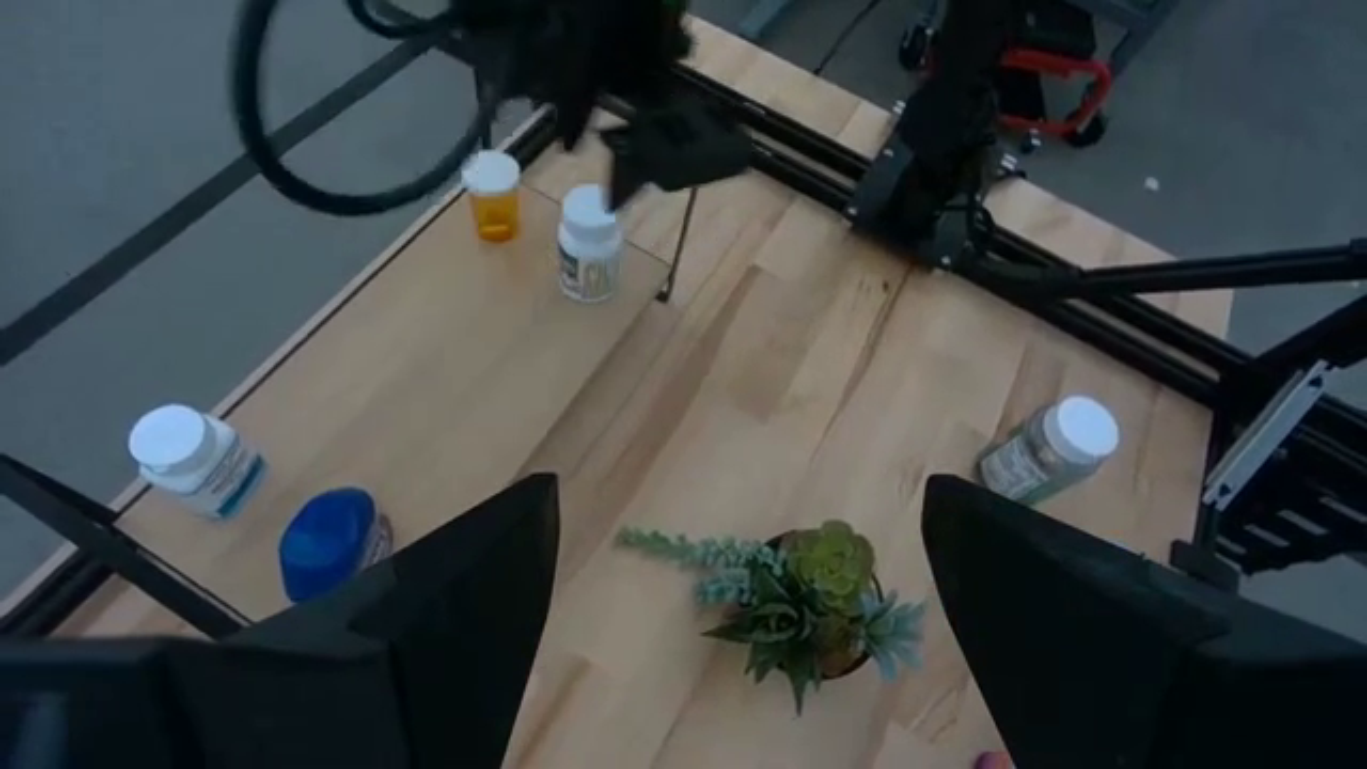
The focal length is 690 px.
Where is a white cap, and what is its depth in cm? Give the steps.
Position in the image: (1079, 424)
Edges: (1057, 406), (1107, 456)
Size in the image = √((1107 - 1057)² + (456 - 406)²) = 71 px
True size ≈ 5.0 cm
Depth = focal length · true size / size in the image = 690 · 5.0 / 71 = 48.6 cm
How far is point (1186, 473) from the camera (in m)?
0.658
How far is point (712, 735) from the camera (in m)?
0.486
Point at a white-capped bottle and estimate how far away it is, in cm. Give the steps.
Position in the image: (197, 460)
Edges: (136, 422), (251, 492)
Size in the image = √((251 - 136)² + (492 - 422)²) = 135 px
True size ≈ 8.3 cm
Depth = focal length · true size / size in the image = 690 · 8.3 / 135 = 42.4 cm
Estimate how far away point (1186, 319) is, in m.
0.739
